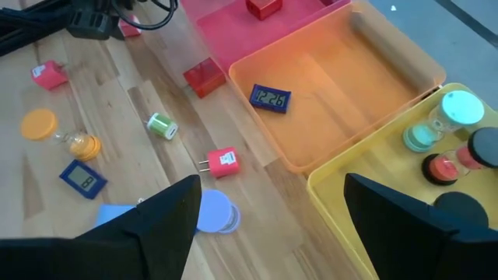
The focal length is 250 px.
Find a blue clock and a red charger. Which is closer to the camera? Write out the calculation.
Blue clock: pixel (268, 98), depth ≈ 40.5 cm
Red charger: pixel (222, 162), depth ≈ 35.1 cm
Compare the depths: 35.1 < 40.5
Answer: red charger
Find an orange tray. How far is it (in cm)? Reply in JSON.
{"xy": [356, 73], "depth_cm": 42.6}
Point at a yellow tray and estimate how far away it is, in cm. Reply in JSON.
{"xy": [379, 159], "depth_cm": 37.0}
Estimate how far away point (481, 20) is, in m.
1.48
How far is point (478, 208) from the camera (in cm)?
23.9
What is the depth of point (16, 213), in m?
0.38
